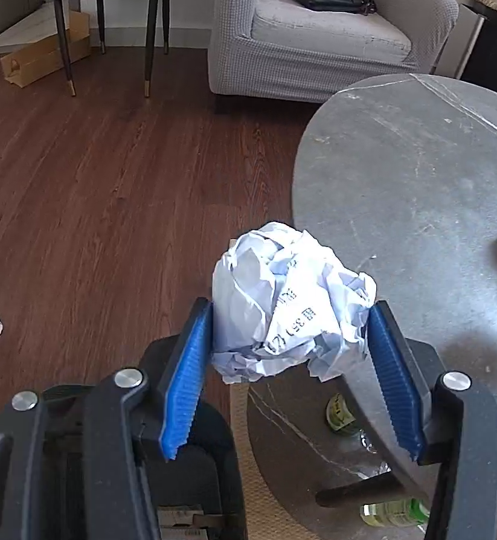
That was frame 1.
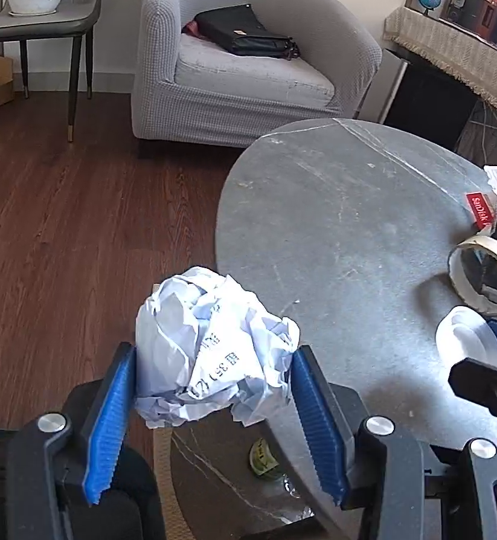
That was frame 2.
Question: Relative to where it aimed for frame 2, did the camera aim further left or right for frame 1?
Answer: Left.

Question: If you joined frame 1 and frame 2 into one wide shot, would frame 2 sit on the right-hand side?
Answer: Yes.

